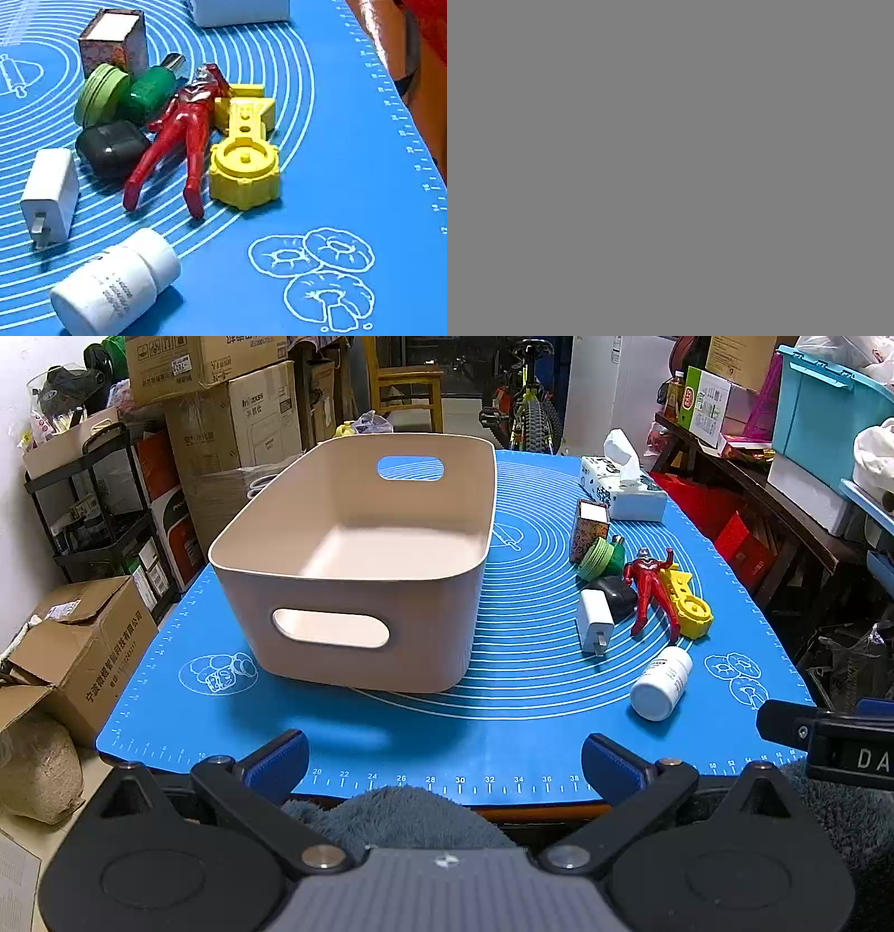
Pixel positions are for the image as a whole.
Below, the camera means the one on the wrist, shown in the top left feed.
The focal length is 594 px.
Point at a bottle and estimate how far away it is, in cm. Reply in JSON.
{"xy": [116, 287], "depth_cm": 27.7}
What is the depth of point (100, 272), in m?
0.280
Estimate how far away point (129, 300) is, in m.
0.280
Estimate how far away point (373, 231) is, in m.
0.336
